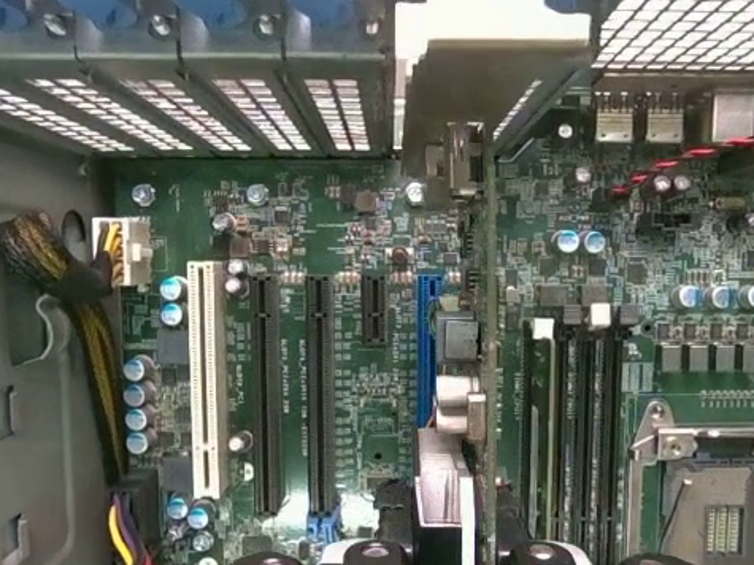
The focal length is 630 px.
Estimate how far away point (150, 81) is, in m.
0.137
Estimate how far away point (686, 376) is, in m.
0.239
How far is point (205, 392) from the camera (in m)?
0.223
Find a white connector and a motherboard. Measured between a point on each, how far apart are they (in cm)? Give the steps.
White connector: pixel (205, 275), depth ≈ 21.8 cm
Motherboard: pixel (673, 313), depth ≈ 23.7 cm
Difference across the image ≈ 17.2 cm
Depth difference = 23.7 - 21.8 = 1.9 cm
Distance = √(difference across the image² + depth difference²) = √(17.2² + 1.9²) = 17.3 cm
